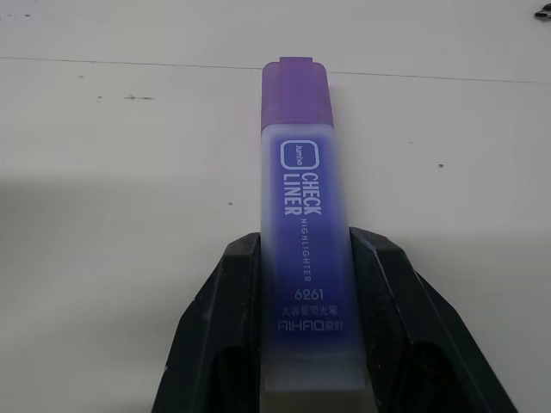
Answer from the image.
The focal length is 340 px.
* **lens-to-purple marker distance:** 8 cm.
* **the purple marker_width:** 2 cm.
